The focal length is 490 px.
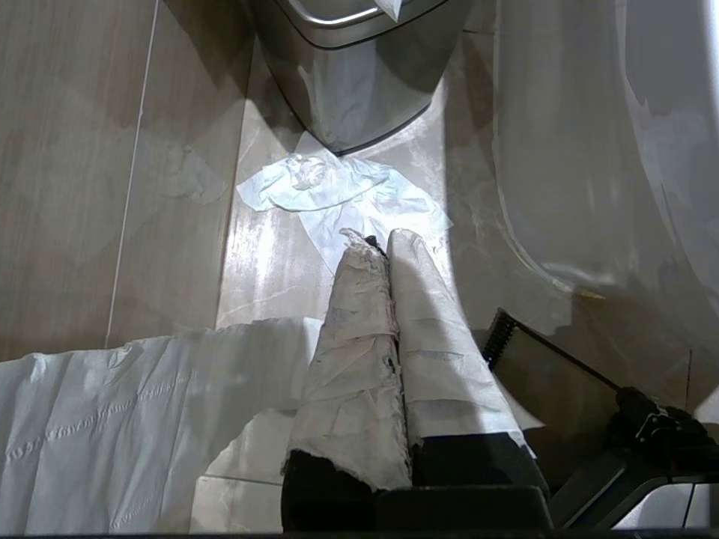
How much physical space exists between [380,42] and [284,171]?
268 millimetres

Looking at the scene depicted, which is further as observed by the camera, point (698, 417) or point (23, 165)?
point (698, 417)

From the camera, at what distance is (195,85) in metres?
0.446

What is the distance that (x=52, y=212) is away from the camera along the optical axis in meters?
0.265

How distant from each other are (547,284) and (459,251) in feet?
0.390

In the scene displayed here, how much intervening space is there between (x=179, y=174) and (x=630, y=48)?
0.348m

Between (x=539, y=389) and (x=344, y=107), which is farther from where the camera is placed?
(x=539, y=389)

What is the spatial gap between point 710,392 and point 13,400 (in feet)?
2.448

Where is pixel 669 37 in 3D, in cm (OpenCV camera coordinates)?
(15.2, -11.4, 24.8)

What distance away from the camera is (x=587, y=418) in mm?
591

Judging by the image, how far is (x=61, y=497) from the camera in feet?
0.428

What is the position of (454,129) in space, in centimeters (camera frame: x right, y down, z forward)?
(12.2, -17.9, 64.0)

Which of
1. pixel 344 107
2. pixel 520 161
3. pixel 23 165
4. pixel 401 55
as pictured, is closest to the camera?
pixel 23 165

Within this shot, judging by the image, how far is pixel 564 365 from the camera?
602mm

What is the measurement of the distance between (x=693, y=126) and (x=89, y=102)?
321 millimetres

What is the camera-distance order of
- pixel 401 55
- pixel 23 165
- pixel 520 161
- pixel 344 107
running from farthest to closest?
pixel 520 161, pixel 344 107, pixel 401 55, pixel 23 165

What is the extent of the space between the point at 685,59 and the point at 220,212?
1.500ft

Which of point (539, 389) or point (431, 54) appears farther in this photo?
point (539, 389)

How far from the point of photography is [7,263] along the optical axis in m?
0.237

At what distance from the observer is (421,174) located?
62.8 centimetres

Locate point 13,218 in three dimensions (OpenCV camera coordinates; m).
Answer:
(-0.173, -0.025, 0.236)

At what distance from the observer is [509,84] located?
0.618 m

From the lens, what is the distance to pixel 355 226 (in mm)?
608
